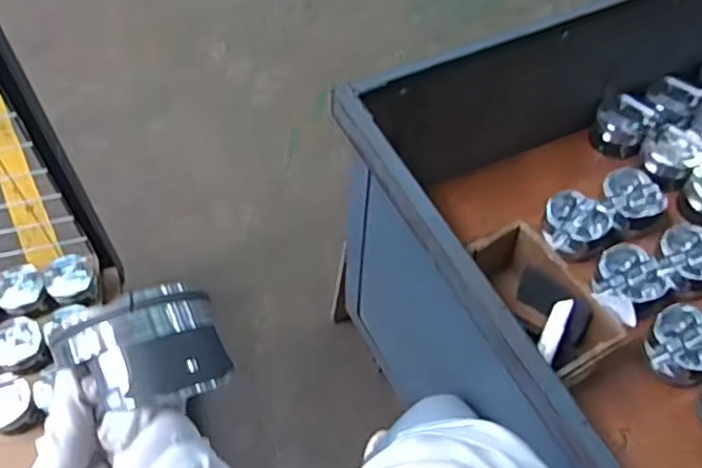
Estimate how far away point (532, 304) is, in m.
0.734
